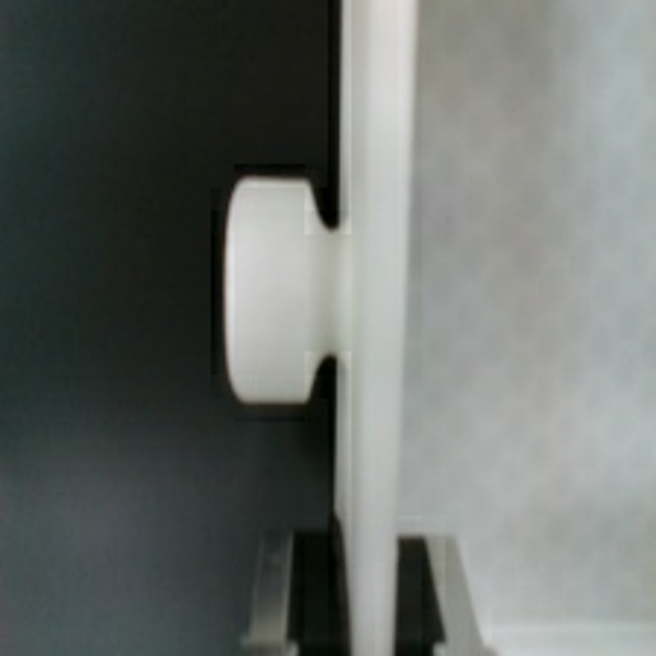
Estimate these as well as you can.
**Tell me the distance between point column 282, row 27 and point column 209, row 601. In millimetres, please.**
71 mm

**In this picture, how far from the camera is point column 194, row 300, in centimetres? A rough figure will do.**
9 cm

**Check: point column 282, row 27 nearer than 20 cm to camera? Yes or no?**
yes

